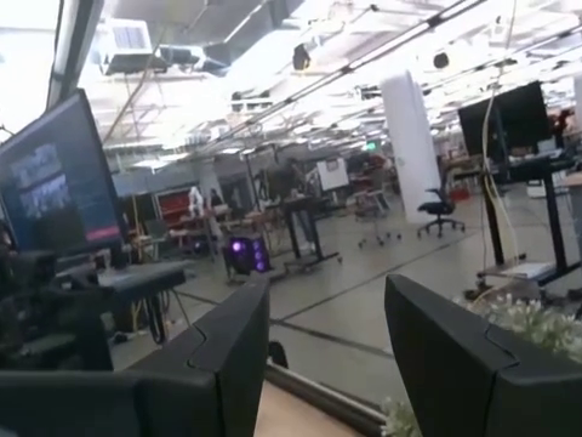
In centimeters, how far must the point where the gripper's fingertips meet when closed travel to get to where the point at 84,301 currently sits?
55.7

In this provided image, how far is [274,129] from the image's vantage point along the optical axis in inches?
212.55

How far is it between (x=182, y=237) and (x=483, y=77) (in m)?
4.39

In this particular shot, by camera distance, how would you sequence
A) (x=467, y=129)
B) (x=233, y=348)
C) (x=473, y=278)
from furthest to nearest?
(x=473, y=278) > (x=467, y=129) > (x=233, y=348)

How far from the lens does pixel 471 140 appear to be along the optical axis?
10.269 feet

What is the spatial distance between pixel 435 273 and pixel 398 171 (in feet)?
6.76

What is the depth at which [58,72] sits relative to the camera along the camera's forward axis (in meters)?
2.96

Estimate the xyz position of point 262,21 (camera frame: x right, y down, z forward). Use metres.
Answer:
(-0.324, -2.237, 4.471)

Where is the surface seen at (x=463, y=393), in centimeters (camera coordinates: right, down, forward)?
(3.1, 3.1, 6.9)

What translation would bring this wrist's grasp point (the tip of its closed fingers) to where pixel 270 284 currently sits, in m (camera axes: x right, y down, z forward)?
(-0.258, 0.800, 4.779)

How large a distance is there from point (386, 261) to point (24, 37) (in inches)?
168.46

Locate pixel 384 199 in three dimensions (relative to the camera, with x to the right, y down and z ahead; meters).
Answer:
(1.351, -0.270, 5.685)

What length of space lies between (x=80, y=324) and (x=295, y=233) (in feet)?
14.84

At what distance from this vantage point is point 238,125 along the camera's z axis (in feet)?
17.43

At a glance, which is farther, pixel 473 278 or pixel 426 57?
pixel 426 57

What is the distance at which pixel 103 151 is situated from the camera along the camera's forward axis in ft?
3.40

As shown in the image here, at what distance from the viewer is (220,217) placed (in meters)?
5.43

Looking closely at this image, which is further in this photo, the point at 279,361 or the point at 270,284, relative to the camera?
the point at 270,284

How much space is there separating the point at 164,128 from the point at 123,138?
524 millimetres

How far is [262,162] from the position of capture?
17.731 ft

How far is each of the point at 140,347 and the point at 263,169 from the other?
2811mm

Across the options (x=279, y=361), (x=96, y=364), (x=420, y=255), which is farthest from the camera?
(x=420, y=255)

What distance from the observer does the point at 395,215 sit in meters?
5.70

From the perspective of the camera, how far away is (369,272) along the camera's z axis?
4483mm

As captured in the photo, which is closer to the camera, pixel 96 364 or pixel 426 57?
pixel 96 364

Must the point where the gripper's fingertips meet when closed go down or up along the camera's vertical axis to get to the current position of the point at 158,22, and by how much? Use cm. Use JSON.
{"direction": "up", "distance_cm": 202.9}

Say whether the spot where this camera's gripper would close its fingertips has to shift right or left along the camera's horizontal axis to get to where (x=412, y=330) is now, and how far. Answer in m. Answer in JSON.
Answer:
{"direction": "right", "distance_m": 0.018}
